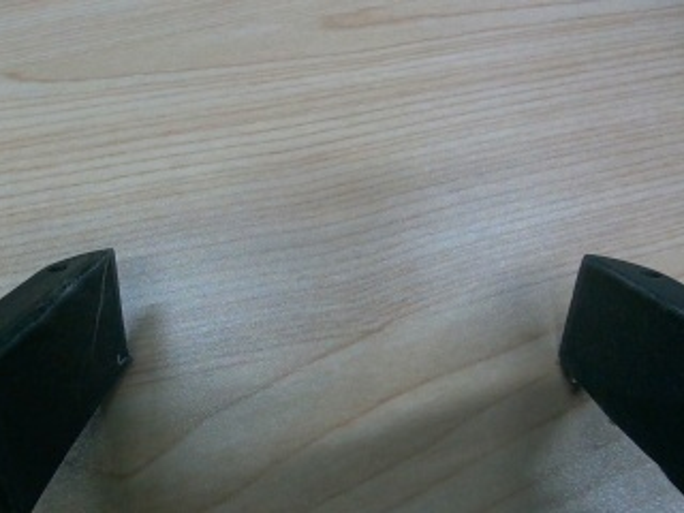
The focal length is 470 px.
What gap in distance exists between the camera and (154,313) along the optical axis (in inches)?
3.82

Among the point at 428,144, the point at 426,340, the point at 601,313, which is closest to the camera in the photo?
the point at 601,313

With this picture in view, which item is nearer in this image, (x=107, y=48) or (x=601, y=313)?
(x=601, y=313)

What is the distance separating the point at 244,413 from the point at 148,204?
0.055 metres

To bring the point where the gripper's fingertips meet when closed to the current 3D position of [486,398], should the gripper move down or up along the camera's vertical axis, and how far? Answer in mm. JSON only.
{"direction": "down", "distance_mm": 21}

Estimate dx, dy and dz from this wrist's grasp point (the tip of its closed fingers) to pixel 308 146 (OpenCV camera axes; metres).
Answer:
(-0.008, -0.036, 0.005)

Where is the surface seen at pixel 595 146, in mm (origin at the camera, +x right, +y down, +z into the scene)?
(65, -29, 126)

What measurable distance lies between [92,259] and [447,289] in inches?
2.85

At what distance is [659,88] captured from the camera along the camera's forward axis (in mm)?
137

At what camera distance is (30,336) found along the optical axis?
0.058 m

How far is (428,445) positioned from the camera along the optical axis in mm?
91

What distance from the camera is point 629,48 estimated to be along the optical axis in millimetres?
143

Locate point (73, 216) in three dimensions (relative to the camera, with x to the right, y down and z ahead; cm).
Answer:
(-6.4, -0.9, 10.5)

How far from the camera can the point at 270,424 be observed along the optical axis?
9.0 cm

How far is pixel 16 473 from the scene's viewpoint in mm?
56

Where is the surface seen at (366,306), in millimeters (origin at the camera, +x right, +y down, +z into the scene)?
(5, 11, 102)

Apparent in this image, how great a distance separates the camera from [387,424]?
9.2 cm

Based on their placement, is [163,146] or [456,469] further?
[163,146]

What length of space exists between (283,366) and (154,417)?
27 millimetres

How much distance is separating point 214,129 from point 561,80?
0.097 m

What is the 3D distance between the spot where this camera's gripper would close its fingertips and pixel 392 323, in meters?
0.019

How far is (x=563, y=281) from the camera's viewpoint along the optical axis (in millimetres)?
109

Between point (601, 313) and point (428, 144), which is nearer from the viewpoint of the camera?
point (601, 313)

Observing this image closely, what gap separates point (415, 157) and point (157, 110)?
69mm

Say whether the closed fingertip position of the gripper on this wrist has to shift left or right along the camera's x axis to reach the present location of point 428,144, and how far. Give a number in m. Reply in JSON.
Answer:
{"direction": "right", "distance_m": 0.023}

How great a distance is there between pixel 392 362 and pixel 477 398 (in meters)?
0.018

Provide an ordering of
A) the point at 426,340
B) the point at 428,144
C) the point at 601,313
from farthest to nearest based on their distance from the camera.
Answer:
the point at 428,144 → the point at 426,340 → the point at 601,313
